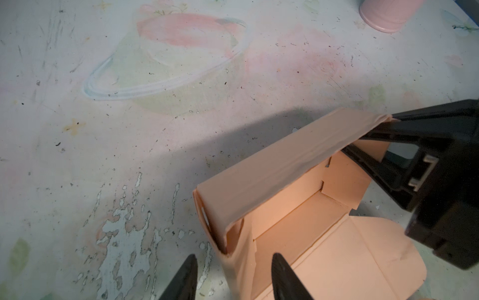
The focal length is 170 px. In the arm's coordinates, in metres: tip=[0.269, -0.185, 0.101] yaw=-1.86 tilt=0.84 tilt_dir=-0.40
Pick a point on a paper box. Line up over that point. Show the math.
Paper box: at (318, 239)
Where the gripper would land: (220, 248)
Error right in the picture ≈ 0.104 m
Error up in the picture ≈ 0.008 m
Picture right, in the arm's axes = (cos(yaw), sin(yaw)) = (cos(-1.86), sin(-1.86)) = (-0.285, -0.958)
Picture up, in the arm's axes = (-sin(yaw), cos(yaw)) = (0.958, -0.285)
Move = error right × picture right + error up × picture up = 0.104 × (-0.285, -0.958) + 0.008 × (0.958, -0.285) = (-0.022, -0.102) m
New position = tip + move = (0.269, -0.185) + (-0.022, -0.102) = (0.247, -0.287) m
Distance to move = √((-0.022)² + (-0.102)²) = 0.104 m
Lined up before the move (within 0.02 m)? 0.104 ≥ 0.02, so no
